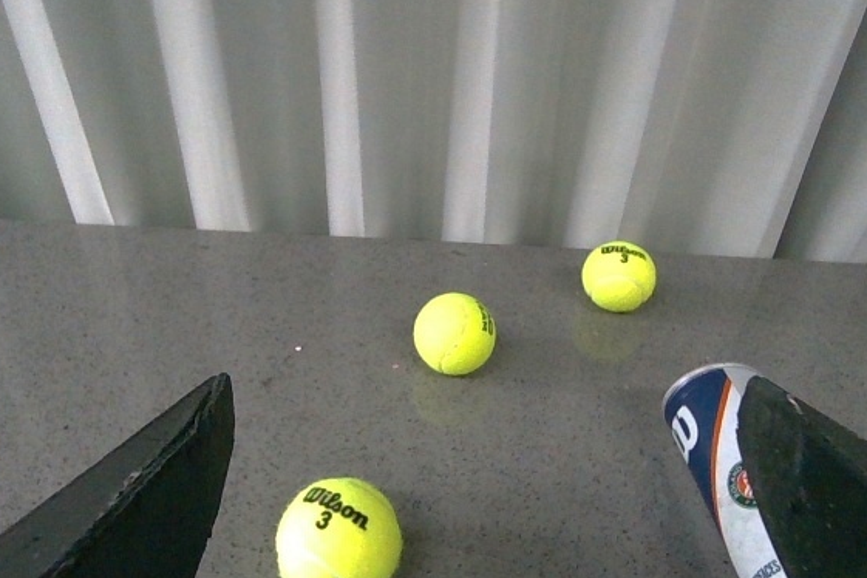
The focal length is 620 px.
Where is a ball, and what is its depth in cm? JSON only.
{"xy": [337, 544], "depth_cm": 31.2}
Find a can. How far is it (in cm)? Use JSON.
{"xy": [700, 402], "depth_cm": 35.8}
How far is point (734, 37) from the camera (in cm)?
60.1
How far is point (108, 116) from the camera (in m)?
0.66
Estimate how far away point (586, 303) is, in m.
0.62
